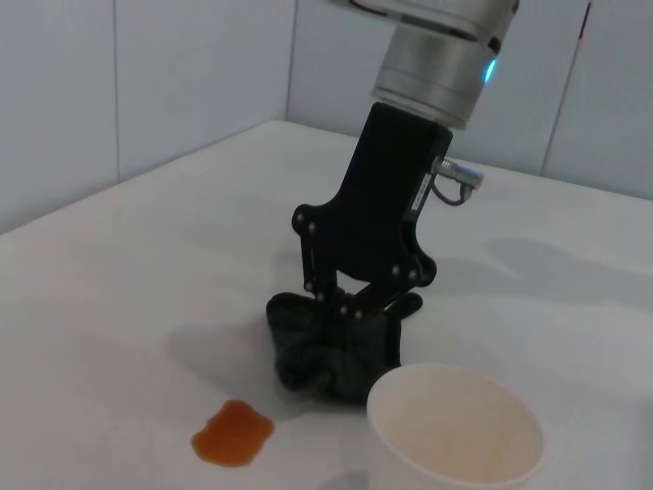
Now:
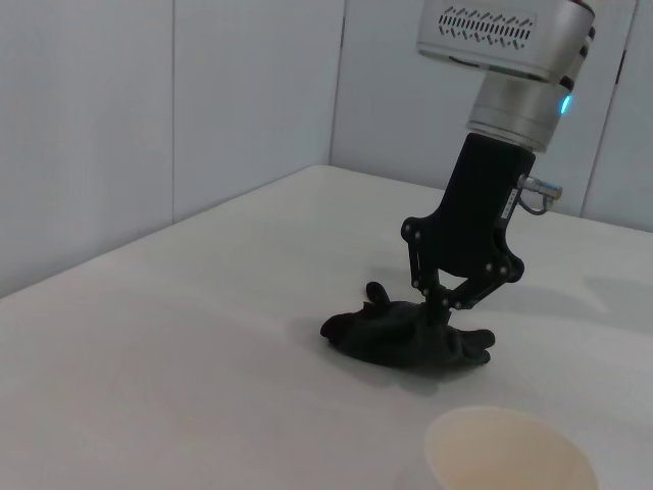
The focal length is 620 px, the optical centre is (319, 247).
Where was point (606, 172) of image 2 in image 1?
[567, 127]
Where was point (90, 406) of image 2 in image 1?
[27, 384]
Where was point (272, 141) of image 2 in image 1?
[225, 93]
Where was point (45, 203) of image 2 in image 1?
out of view
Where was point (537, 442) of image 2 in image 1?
[510, 417]
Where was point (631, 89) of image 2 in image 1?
[594, 42]
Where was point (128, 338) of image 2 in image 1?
[69, 307]
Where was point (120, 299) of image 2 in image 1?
[61, 265]
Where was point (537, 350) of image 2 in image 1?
[500, 312]
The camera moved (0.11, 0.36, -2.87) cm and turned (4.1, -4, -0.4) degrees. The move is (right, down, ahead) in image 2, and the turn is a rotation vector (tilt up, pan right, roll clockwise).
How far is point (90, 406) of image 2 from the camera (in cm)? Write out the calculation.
In image 1: (27, 384)
Lens distortion: small
With the camera's turn undone = (27, 384) rotated by (-4.1, 4, 0.4) degrees = (72, 425)
Disparity in y = 425 - 406 = 19 px
Pixels from centre = 425 - 247 = 178 px
Depth = (focal length * move down - pixels from centre * move ahead) / disparity = (620 * 0.36 - 178 * (-2.87)) / 19 = (223.2 - (-510.86)) / 19 = 734.06 / 19 = 38.6 cm
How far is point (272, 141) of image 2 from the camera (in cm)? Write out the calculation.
In image 1: (225, 93)
Lens distortion: small
With the camera's turn undone = (225, 93) rotated by (-4.1, 4, 0.4) degrees = (271, 140)
Disparity in x = 271 - 272 = -1 px, too small to triangulate
Depth ≈ 85.3 cm
